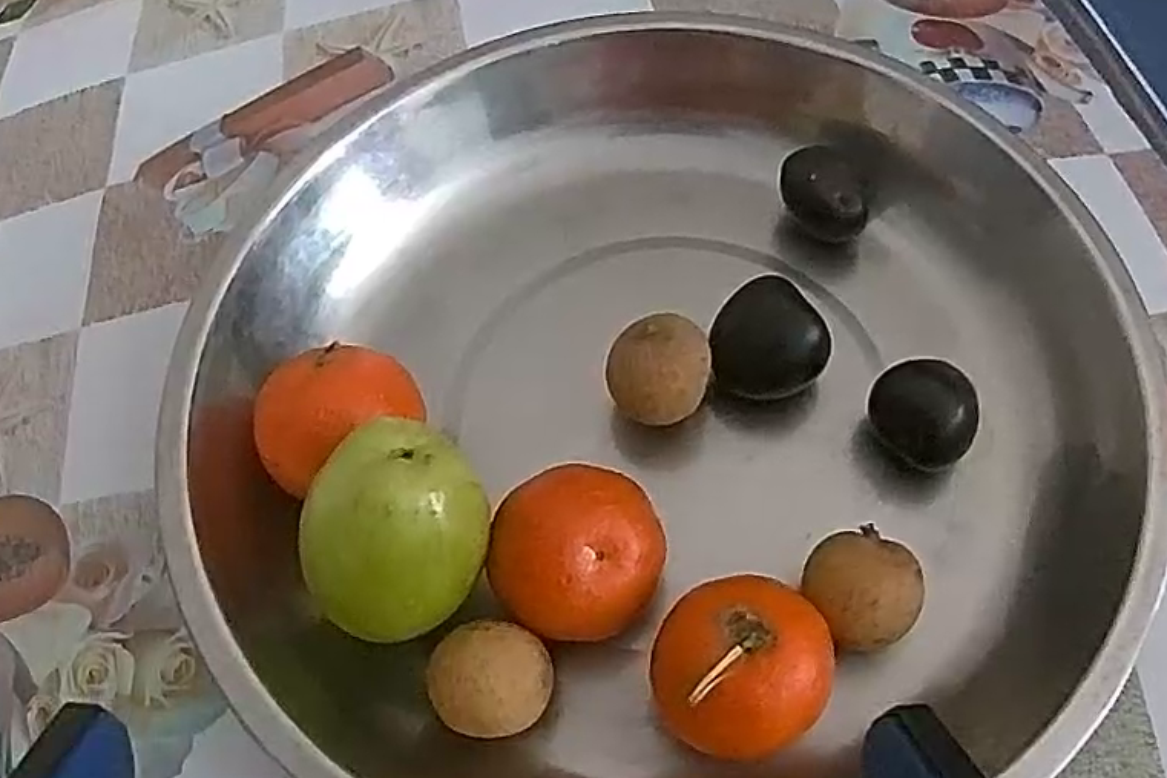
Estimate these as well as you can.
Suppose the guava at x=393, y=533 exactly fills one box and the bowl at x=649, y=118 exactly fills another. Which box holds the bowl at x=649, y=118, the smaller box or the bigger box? the bigger box
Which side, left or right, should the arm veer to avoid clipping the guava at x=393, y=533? right
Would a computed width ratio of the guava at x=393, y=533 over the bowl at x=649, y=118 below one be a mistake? no
